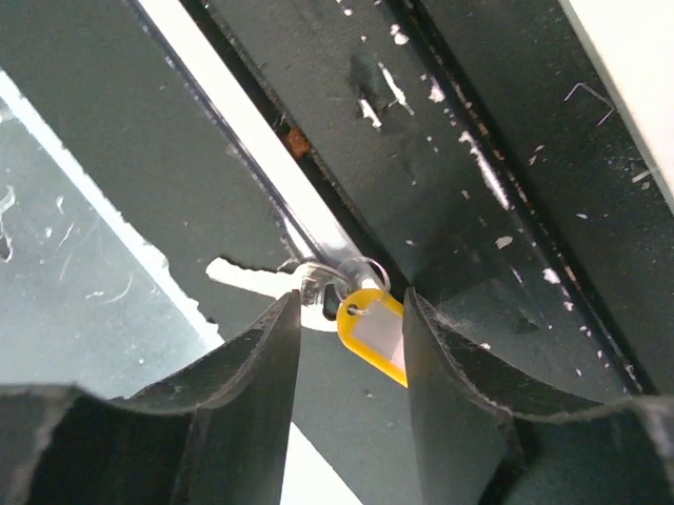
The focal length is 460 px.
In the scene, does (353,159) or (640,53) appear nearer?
(640,53)

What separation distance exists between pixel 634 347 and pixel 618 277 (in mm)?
26

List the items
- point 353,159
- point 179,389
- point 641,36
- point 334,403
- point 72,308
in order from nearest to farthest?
point 179,389
point 641,36
point 353,159
point 334,403
point 72,308

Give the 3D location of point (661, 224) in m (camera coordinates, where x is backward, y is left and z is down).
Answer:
(-0.120, -0.089, -0.008)

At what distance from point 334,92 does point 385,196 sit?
0.110 ft

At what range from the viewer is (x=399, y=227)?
0.457 feet

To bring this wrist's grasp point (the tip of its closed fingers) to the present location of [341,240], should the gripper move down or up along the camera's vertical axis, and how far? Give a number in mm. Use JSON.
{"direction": "up", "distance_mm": 21}

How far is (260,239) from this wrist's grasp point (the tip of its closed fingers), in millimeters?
37

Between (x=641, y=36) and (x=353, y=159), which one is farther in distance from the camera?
(x=353, y=159)

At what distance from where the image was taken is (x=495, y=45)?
0.382ft

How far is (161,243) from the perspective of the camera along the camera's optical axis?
6.67 inches

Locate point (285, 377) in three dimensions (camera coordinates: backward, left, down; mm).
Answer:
(-115, 13, 31)

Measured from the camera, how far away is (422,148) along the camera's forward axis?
0.127 meters

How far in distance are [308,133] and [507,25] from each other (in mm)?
61

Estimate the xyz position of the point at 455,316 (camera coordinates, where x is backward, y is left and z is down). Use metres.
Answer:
(-0.146, -0.039, 0.021)

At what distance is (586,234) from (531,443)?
0.333ft

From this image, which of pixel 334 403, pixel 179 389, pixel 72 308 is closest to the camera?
pixel 179 389

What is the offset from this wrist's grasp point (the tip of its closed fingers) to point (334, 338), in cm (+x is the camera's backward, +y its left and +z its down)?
(-1.4, 0.5, 1.4)

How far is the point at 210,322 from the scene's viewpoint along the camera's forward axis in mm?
179

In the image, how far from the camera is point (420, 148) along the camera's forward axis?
0.127 meters

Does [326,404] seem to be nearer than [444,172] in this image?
No

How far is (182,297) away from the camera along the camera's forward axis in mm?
178

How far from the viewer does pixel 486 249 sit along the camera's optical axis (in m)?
0.134

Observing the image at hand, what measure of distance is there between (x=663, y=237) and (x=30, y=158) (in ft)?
0.701

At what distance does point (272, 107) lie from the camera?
0.137 meters

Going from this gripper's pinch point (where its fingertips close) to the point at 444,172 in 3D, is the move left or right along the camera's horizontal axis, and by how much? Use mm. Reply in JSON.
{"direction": "right", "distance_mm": 26}
